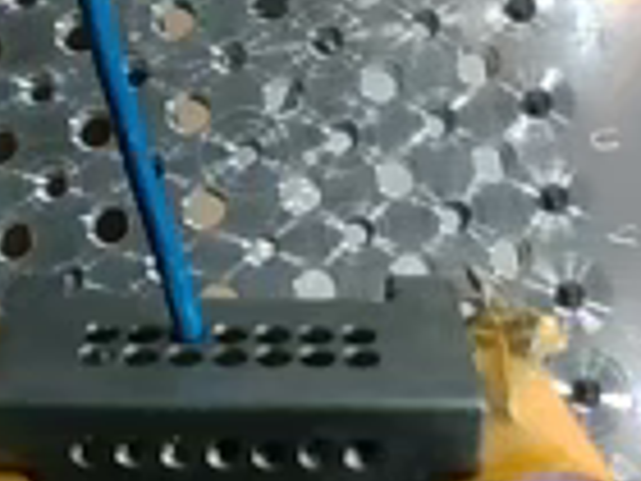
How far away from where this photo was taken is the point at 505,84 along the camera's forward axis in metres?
0.306

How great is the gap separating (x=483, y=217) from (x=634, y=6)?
0.190ft

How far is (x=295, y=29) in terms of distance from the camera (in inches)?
11.67

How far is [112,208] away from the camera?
288 mm

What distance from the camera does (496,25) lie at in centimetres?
30.7

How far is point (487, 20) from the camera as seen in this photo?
307 millimetres

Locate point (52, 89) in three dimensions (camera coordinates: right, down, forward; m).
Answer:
(-0.057, -0.032, 0.290)

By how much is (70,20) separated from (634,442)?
150 millimetres

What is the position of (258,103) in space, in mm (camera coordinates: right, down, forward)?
(-13, -29, 293)

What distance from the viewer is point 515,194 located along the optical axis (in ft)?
0.997

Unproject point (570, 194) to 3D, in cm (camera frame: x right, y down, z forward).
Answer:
(5.4, -1.0, 30.5)

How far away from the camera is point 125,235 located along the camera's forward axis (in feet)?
0.943

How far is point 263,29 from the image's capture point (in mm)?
295

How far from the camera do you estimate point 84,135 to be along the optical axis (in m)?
0.291
